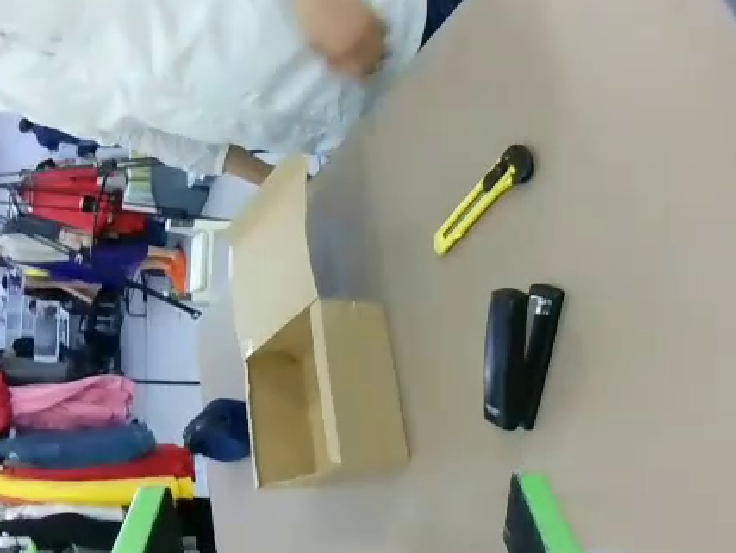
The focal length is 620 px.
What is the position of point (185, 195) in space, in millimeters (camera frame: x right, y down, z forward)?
(-1264, -574, 4206)

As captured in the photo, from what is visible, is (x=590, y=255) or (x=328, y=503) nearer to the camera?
(x=590, y=255)

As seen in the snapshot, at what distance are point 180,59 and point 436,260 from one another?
42.6 cm

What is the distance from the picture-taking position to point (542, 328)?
48.4 cm

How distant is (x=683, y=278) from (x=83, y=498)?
2.00 metres

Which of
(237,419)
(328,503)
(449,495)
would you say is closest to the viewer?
(449,495)

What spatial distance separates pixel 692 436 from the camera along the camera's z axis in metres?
0.38

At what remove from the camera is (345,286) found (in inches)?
31.27

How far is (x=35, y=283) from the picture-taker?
15.638ft

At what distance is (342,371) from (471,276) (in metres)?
0.17

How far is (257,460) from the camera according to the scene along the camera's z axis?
79.7cm

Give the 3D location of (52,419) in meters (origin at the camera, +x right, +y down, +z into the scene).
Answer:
(-1.157, 0.517, 2.053)

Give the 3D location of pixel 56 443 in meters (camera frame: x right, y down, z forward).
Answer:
(-1.078, 0.571, 1.924)

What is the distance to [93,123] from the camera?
81.2 centimetres

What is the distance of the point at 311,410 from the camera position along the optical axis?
85.5 centimetres

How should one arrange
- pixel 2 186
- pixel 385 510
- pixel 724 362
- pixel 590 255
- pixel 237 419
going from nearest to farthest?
pixel 724 362 < pixel 590 255 < pixel 385 510 < pixel 237 419 < pixel 2 186

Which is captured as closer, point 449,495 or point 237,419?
point 449,495

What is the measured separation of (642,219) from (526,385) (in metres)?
0.16

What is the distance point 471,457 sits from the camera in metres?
0.57

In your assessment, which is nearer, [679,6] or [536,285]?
[679,6]

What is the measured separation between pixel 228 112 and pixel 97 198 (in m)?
3.44

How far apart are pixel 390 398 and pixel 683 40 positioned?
45.7cm

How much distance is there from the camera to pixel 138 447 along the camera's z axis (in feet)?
6.69
